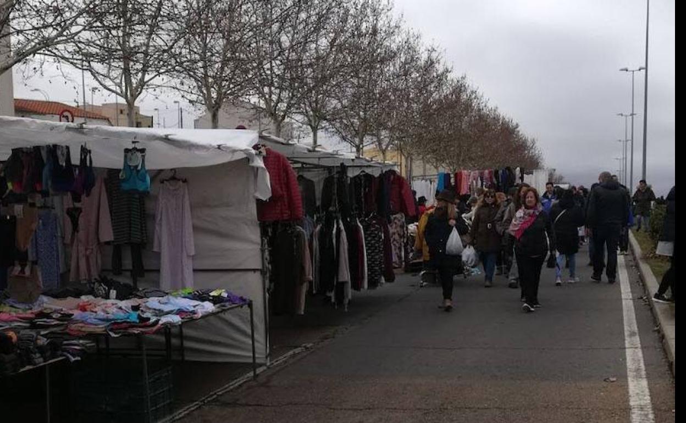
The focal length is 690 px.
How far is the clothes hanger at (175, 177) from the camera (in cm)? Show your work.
Endpoints: (160, 180), (187, 180)
Actual span: about 29.0 cm
Span in pixels = 187 - 160 = 27 px
Distance from the camera = focal length * actual span / span in pixels = 690 * 29.0 / 27 = 741.1 cm
